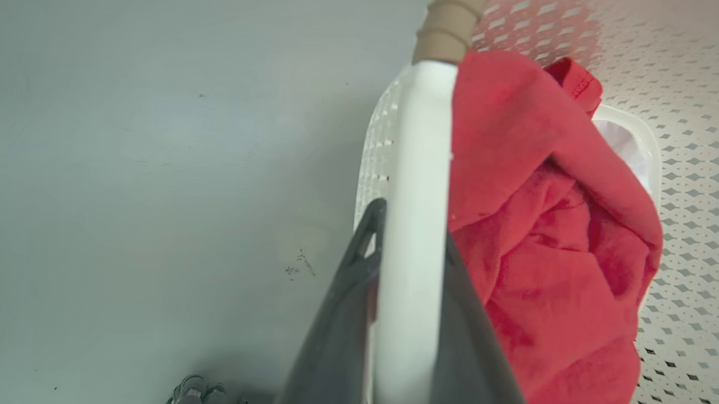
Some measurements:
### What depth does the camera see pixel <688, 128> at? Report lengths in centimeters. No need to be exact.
22cm from the camera.

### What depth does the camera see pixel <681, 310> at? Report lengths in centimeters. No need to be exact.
23cm from the camera.

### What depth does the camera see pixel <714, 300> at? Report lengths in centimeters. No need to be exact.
22cm from the camera.

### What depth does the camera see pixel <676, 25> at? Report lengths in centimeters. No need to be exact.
15cm from the camera.

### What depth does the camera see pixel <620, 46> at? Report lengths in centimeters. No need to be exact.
17cm from the camera.

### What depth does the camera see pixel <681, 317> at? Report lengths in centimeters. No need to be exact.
23cm from the camera.

